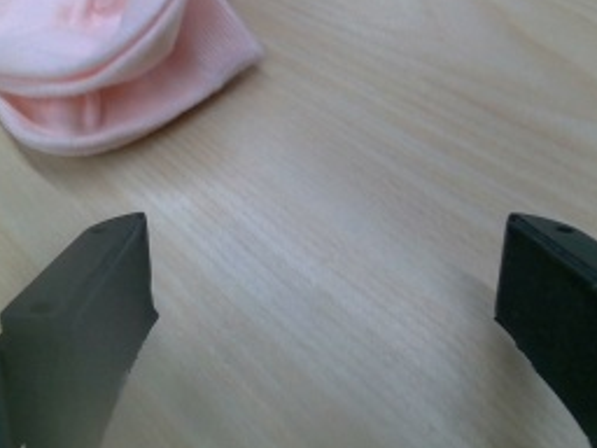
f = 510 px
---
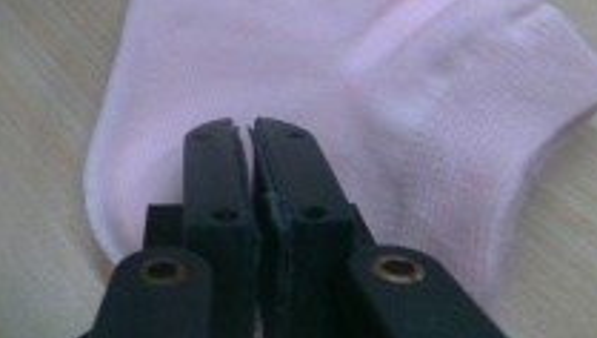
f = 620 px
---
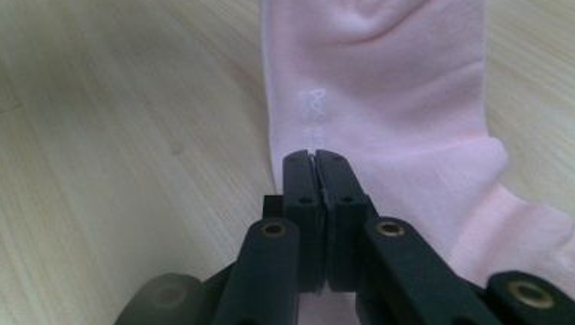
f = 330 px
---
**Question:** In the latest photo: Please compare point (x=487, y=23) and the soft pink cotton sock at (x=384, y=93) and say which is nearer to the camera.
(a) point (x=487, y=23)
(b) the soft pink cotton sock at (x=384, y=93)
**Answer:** (b)

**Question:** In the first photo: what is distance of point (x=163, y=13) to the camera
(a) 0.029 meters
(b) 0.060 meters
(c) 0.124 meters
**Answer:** (c)

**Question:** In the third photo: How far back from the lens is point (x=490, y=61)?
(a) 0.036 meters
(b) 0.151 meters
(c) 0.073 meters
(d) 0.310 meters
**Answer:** (b)

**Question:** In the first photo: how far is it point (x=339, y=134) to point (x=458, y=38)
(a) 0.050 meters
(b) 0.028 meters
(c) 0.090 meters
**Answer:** (a)

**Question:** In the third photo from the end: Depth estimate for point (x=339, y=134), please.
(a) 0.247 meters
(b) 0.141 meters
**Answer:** (b)

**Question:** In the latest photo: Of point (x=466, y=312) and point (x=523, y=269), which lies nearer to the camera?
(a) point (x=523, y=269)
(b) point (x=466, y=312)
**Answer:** (b)

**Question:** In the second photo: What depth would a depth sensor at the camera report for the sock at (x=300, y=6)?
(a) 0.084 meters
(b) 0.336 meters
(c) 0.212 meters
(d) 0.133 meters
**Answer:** (d)

